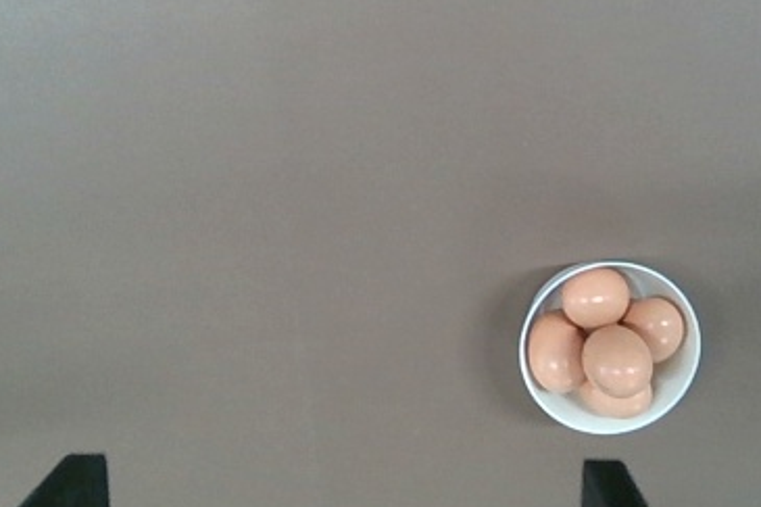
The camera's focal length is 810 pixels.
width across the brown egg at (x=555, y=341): 0.03 metres
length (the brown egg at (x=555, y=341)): 0.05 metres
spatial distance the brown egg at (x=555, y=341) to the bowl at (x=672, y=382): 0.08 metres
